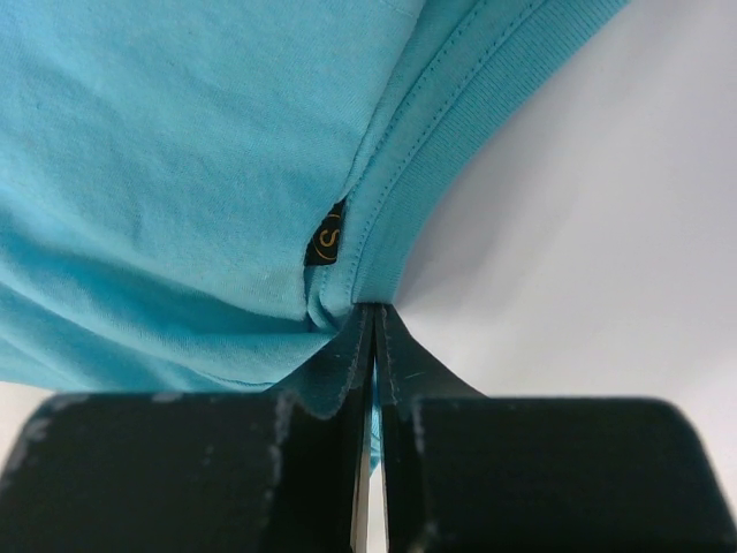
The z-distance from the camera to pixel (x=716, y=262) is 12.5 cm.
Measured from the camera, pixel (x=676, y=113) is 10.5 cm away.
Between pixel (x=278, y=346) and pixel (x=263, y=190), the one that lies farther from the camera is pixel (x=278, y=346).
